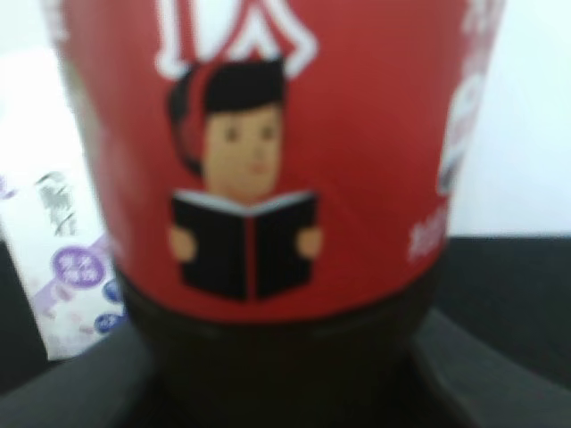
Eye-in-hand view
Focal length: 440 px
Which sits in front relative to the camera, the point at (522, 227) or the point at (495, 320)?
The point at (495, 320).
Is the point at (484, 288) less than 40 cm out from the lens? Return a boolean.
True
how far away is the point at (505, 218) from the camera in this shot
32.5 cm.
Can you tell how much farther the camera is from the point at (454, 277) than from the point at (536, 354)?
5.2 cm.
